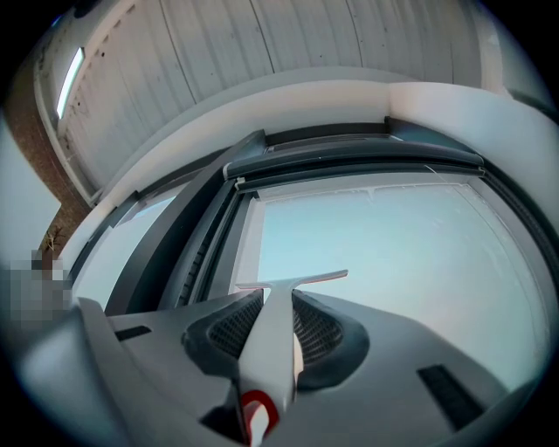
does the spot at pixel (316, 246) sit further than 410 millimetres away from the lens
No
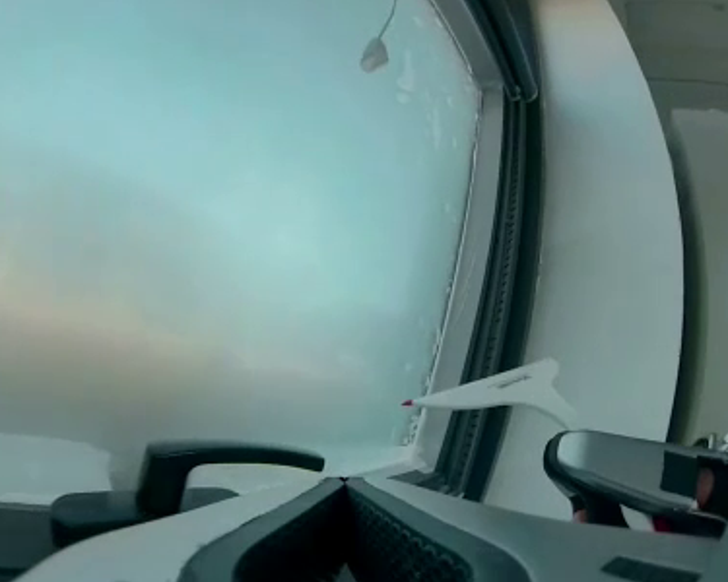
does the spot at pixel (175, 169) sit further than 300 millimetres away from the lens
No
